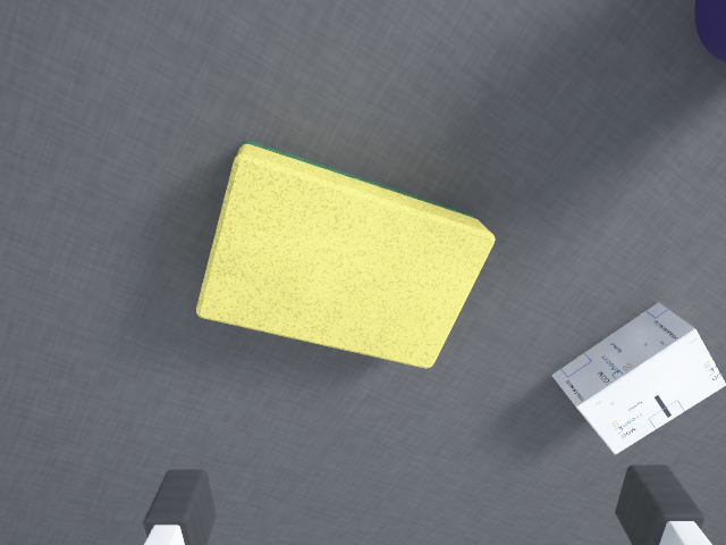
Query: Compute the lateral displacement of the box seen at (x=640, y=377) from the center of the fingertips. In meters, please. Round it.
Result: Around 0.13 meters right.
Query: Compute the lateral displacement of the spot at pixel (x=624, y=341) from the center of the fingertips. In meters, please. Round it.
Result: Around 0.13 meters right.
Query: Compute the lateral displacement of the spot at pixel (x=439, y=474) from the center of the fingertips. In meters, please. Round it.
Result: Around 0.04 meters right.
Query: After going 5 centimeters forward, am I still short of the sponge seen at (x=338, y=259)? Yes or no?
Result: Yes
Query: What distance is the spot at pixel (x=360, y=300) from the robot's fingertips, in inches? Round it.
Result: Around 4 inches to the spot at pixel (x=360, y=300).
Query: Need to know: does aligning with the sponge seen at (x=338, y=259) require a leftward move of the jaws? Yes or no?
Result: Yes
